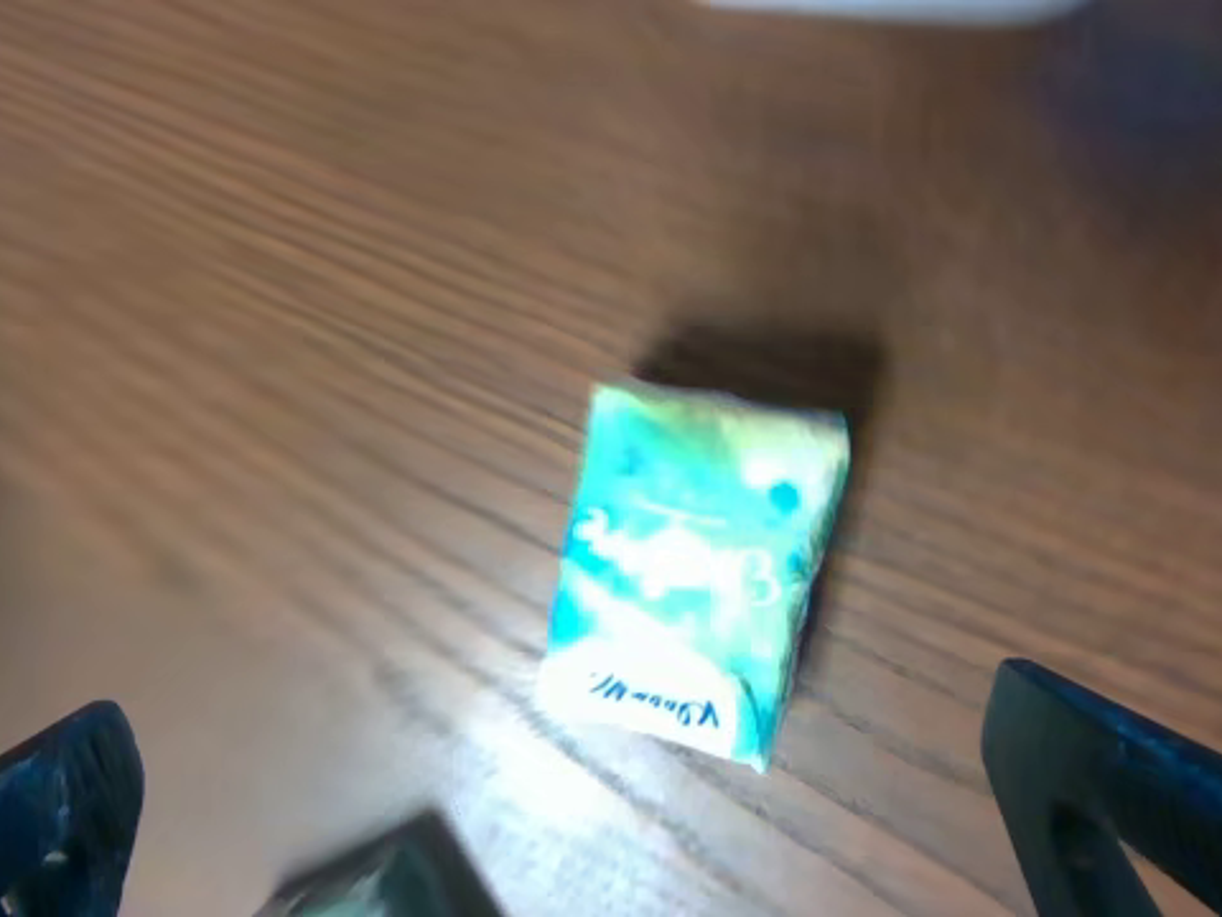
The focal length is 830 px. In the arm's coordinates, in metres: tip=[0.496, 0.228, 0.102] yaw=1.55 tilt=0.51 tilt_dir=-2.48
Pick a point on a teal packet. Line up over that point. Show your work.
Teal packet: at (701, 574)
Spot straight below the gripper: (666, 614)
Error right in the picture: about 0.007 m
Error up in the picture: about 0.009 m
Picture right, in the arm's axes = (cos(yaw), sin(yaw)) = (cos(1.55), sin(1.55)) = (0.021, 1.000)
Picture up, in the arm's axes = (-sin(yaw), cos(yaw)) = (-1.000, 0.021)
Move = error right * picture right + error up * picture up = 0.007 * (0.021, 1.000) + 0.009 * (-1.000, 0.021) = (-0.009, 0.007) m
New position = tip + move = (0.496, 0.228) + (-0.009, 0.007) = (0.487, 0.235) m
Distance to move = sqrt((-0.009)^2 + 0.007^2) = 0.011 m
Lined up already (within 0.02 m)? 0.011 < 0.02, so yes
